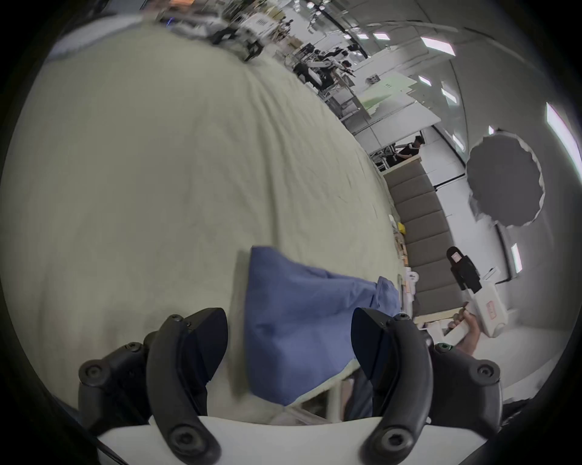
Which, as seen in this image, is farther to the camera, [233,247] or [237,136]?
[237,136]

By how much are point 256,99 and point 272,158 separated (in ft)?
0.53

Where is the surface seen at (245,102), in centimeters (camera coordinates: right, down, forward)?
(-7.9, -22.6, 23.5)

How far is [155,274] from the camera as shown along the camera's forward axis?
0.09m

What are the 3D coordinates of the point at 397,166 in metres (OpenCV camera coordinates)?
(0.873, -0.547, 1.173)

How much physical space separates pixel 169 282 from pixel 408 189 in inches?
55.40

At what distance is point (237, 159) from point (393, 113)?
3813 millimetres

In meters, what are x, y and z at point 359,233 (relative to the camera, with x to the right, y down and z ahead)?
(0.160, 0.001, 0.387)

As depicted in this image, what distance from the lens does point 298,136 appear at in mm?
327

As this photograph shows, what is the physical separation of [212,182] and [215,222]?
4.1cm

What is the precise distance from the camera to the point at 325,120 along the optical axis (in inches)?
22.38

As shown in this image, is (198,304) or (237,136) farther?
(237,136)

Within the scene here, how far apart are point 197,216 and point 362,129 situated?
3903 millimetres

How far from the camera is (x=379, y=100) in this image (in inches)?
101.48

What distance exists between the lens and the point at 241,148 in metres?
0.19

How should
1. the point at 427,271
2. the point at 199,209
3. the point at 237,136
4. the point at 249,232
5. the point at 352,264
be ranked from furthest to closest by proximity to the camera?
the point at 427,271, the point at 352,264, the point at 237,136, the point at 249,232, the point at 199,209

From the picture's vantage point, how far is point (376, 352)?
7.0cm

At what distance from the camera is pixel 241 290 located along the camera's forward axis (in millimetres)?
142

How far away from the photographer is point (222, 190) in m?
0.16

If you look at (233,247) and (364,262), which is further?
(364,262)

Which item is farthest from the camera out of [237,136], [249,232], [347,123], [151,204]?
[347,123]

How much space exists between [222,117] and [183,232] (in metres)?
0.17

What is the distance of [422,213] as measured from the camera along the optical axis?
3.098 ft
